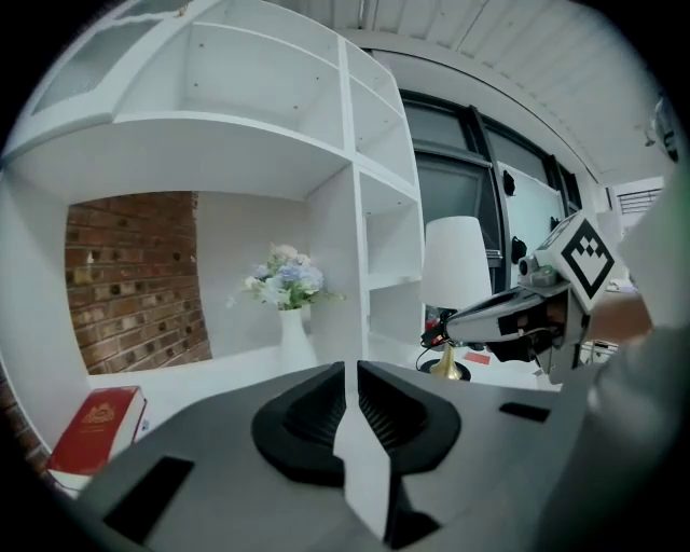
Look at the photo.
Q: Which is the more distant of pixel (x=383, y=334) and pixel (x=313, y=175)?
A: pixel (x=383, y=334)
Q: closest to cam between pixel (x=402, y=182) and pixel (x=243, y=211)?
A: pixel (x=402, y=182)
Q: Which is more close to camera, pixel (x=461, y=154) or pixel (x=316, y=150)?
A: pixel (x=316, y=150)
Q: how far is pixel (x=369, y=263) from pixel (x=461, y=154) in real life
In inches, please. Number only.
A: 48.4
